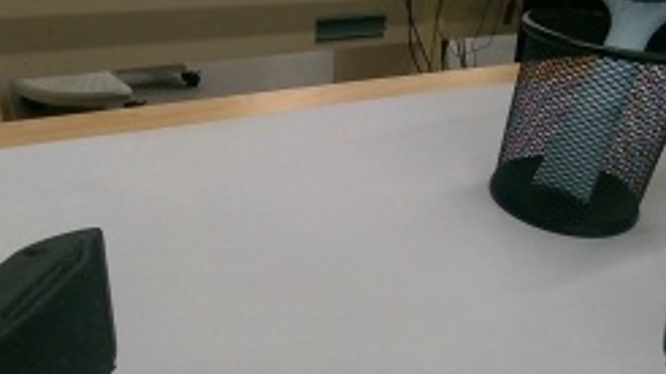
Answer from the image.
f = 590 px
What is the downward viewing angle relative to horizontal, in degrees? 29
